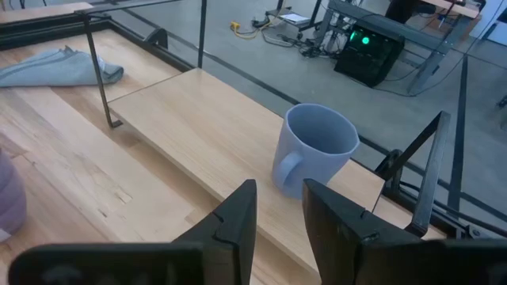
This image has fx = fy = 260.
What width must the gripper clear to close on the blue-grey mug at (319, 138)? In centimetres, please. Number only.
8.0

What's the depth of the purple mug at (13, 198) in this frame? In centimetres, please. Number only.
25.5

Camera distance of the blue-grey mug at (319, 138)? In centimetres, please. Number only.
34.0

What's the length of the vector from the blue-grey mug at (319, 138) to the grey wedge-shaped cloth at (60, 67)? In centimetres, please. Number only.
47.4

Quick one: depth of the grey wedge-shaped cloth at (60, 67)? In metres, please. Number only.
0.463

